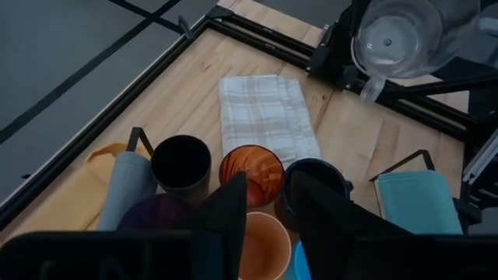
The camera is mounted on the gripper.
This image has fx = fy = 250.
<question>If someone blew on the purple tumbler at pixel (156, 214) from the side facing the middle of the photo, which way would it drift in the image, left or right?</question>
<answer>left</answer>
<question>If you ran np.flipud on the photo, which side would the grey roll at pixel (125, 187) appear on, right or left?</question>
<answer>left</answer>
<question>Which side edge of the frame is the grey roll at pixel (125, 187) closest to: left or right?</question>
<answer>left</answer>
